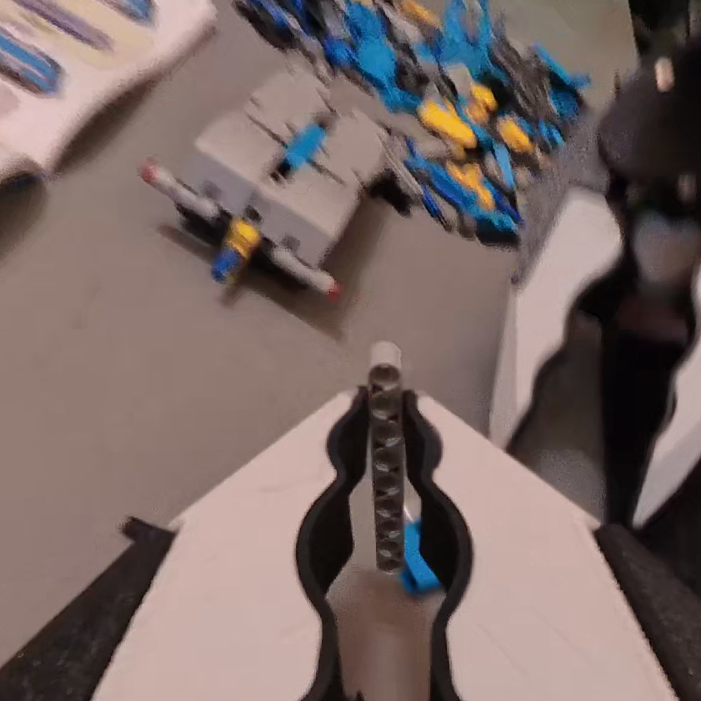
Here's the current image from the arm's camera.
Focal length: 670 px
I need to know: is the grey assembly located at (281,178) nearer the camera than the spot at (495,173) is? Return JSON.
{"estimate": true}
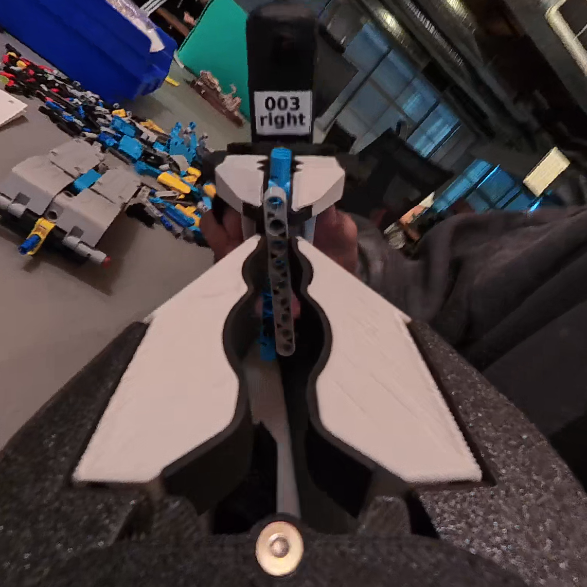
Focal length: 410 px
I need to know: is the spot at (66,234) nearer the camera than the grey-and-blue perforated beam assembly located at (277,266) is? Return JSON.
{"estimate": false}
